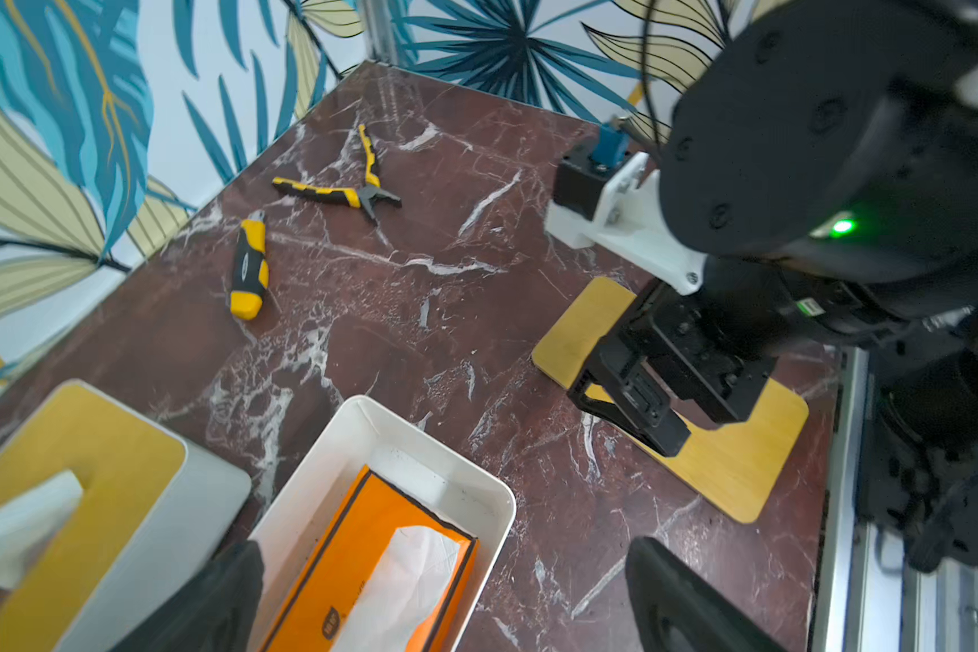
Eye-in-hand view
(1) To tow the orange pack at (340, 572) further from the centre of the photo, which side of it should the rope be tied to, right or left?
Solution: Left.
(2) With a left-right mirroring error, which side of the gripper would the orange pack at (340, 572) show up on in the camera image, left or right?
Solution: Right.
